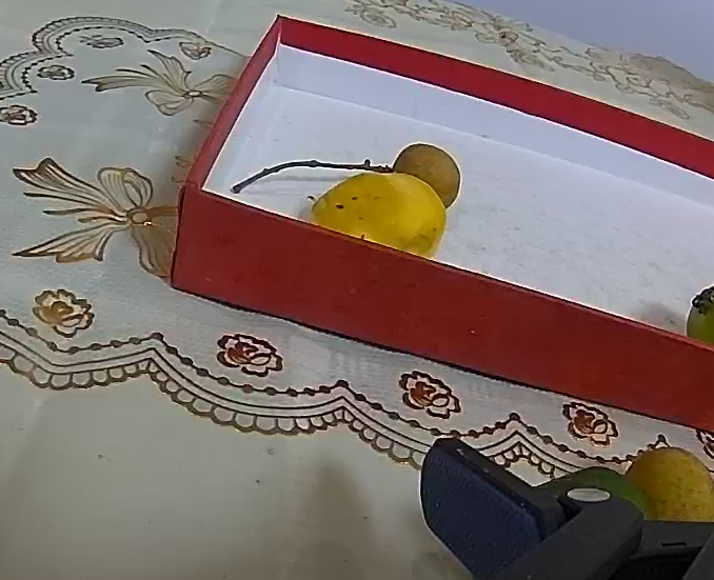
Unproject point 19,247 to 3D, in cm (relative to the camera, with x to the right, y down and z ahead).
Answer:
(-10.1, -1.3, 22.2)

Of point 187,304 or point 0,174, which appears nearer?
point 187,304

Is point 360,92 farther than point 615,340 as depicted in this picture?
Yes

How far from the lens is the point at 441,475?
0.139 metres

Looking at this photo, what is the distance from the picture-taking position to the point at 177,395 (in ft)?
0.637

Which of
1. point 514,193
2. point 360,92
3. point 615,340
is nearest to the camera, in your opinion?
point 615,340

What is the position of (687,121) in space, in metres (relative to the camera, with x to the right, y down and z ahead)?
(0.254, -0.120, 0.549)

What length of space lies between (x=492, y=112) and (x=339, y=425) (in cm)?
22.4

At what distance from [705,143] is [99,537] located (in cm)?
35.7

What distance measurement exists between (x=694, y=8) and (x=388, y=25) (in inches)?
31.95

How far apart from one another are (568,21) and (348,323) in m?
1.089

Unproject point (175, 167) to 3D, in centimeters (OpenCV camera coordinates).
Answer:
(-6.7, -4.6, 28.7)

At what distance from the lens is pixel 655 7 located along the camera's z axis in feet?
3.650

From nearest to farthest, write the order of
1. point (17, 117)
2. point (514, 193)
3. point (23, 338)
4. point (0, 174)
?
point (23, 338)
point (0, 174)
point (17, 117)
point (514, 193)

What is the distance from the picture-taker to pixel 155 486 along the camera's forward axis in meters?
0.169

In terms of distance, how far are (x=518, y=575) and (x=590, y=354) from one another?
153mm

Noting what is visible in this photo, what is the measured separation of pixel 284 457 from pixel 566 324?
89mm

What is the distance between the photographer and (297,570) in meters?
0.163

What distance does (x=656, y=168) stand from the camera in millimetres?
387

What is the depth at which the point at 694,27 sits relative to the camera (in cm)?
110.7

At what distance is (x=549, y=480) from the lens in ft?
0.690

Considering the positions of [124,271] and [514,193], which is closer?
[124,271]

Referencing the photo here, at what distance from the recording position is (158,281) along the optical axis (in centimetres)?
22.9
